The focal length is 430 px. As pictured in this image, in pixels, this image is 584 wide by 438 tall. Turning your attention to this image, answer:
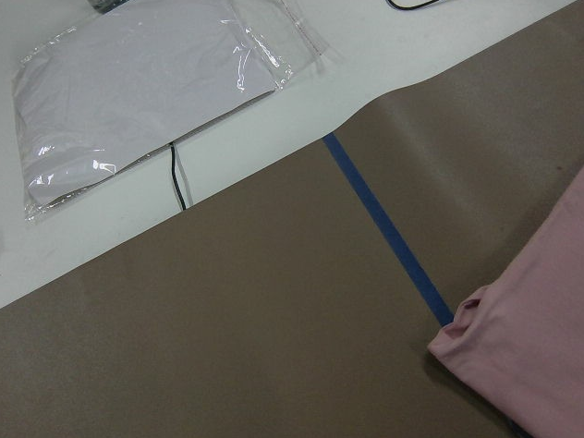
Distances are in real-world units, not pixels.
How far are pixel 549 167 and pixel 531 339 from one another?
12.0 centimetres

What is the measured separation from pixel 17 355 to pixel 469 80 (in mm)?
424

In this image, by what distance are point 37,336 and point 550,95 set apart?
44.1 cm

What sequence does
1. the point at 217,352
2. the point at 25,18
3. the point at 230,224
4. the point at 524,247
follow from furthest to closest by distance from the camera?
the point at 25,18, the point at 230,224, the point at 217,352, the point at 524,247

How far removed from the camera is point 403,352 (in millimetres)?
272

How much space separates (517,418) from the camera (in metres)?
0.24

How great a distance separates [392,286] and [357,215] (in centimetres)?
5.9

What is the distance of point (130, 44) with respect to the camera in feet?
2.02

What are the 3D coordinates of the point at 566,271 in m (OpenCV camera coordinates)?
(0.172, 0.033, 0.268)

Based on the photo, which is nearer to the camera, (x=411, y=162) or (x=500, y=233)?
(x=500, y=233)

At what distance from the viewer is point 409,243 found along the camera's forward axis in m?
0.30

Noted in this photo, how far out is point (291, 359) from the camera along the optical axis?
0.29m

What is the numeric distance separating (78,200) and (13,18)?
443 millimetres

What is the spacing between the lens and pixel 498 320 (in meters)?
0.27

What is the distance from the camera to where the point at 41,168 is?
56.3cm

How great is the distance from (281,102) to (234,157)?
0.293 ft

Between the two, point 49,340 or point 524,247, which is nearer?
point 524,247

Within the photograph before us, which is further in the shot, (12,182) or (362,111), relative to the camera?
(12,182)

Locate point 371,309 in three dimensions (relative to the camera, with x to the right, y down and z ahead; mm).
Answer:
(54, 60, 288)

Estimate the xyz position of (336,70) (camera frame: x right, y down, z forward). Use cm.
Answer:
(5.4, -17.8, 51.5)

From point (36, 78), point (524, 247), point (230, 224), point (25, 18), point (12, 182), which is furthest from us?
point (25, 18)

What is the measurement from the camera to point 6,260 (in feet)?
1.70

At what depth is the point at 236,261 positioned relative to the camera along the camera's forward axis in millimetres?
328
